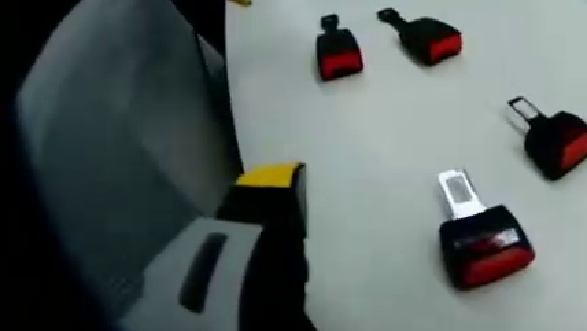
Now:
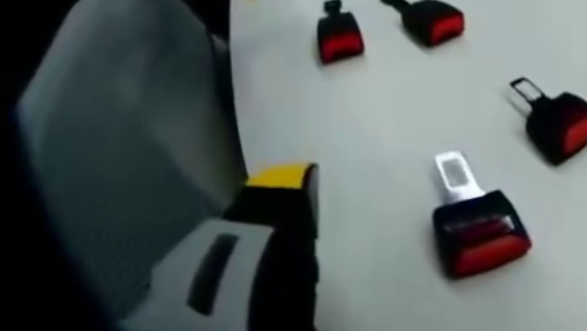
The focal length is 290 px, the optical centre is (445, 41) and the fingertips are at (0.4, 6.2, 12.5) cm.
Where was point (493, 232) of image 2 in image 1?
[500, 245]
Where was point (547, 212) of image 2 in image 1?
[547, 226]
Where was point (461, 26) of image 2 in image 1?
[459, 45]
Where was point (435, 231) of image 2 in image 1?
[442, 246]
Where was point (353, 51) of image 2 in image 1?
[352, 69]
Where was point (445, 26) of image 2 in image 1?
[443, 45]
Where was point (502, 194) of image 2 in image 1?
[506, 208]
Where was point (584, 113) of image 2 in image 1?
[580, 130]
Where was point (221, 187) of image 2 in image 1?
[216, 199]
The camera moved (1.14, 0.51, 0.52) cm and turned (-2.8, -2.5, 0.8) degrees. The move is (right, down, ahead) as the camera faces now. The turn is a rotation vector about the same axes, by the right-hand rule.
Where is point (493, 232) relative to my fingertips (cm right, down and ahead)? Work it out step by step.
In image 1: (500, 245)
Lens distortion: too large to triangulate
Estimated depth ≈ 13.1 cm
Right of the camera ≈ 2.6 cm
Down from the camera ≈ 10.4 cm
From the fingertips = (right, down, depth) - fingertips = (2.6, 10.4, 13.1) - (0.4, 6.2, 12.5) = (2.2, 4.2, 0.6) cm
If I closed now, would that point be between the fingertips? no
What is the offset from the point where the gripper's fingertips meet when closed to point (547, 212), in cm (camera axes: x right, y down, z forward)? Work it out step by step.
In image 1: (547, 226)
Lens distortion: too large to triangulate
Estimated depth ≈ 16.2 cm
Right of the camera ≈ 6.9 cm
Down from the camera ≈ 11.5 cm
From the fingertips = (right, down, depth) - fingertips = (6.9, 11.5, 16.2) - (0.4, 6.2, 12.5) = (6.5, 5.3, 3.7) cm
If I closed now, would that point be between the fingertips? no
